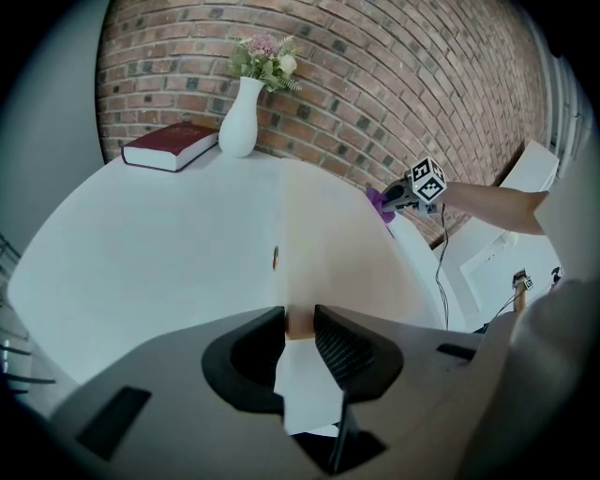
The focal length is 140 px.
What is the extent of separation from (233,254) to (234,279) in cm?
3.7

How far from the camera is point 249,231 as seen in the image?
21.7 centimetres

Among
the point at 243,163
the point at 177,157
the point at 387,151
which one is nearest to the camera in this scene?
the point at 177,157

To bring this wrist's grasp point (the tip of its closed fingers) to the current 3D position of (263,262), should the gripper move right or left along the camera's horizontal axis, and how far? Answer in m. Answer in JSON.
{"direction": "left", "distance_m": 0.060}

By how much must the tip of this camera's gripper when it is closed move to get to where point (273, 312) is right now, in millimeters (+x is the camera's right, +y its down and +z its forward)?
(-29, 2, -13)

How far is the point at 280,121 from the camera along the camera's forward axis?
1.240ft

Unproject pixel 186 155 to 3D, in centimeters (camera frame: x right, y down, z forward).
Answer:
(-24.3, -17.5, 22.6)

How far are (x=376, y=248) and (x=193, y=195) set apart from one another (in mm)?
323

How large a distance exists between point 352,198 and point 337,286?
22.3 centimetres

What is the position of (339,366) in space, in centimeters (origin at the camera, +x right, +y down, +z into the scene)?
(2.6, 8.6, 7.4)

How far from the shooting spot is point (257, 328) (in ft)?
0.241

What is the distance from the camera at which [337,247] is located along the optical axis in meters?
0.174

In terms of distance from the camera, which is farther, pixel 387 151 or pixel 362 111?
pixel 387 151

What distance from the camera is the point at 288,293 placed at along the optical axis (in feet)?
0.405

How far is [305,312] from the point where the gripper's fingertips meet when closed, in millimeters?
17

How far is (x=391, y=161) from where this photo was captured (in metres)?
0.495

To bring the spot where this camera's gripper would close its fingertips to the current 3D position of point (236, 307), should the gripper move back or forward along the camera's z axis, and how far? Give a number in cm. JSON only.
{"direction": "forward", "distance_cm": 3.4}

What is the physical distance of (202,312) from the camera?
12.3 centimetres

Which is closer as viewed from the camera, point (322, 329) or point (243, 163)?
point (322, 329)

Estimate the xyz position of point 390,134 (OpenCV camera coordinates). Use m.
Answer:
(0.333, -0.386, 0.411)

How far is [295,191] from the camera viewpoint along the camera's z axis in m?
0.216

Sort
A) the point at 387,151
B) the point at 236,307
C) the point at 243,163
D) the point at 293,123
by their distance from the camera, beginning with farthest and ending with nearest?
the point at 387,151 > the point at 293,123 > the point at 243,163 > the point at 236,307

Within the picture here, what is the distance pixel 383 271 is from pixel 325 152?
45.9 cm

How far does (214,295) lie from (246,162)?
349mm

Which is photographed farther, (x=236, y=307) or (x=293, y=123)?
(x=293, y=123)

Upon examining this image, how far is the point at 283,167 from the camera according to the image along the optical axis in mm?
265

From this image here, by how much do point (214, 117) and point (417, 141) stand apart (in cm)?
76.4
